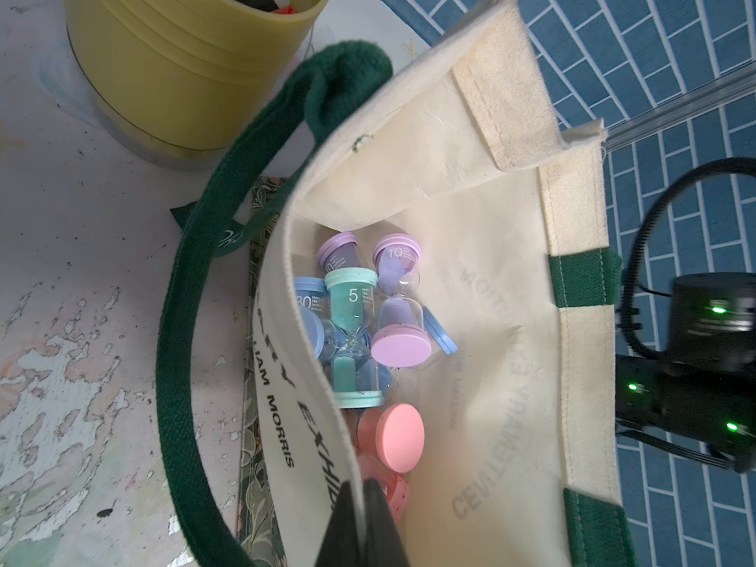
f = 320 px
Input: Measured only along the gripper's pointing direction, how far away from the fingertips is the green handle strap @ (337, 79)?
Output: 45 mm
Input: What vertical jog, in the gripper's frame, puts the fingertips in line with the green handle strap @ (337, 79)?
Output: up 98 mm
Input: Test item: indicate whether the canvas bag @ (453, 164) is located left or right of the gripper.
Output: right
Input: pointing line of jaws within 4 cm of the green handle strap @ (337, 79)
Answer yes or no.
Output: no
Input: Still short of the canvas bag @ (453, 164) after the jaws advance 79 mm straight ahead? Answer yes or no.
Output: yes
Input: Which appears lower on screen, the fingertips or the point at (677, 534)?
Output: the point at (677, 534)
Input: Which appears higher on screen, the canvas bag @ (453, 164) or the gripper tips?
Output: the canvas bag @ (453, 164)
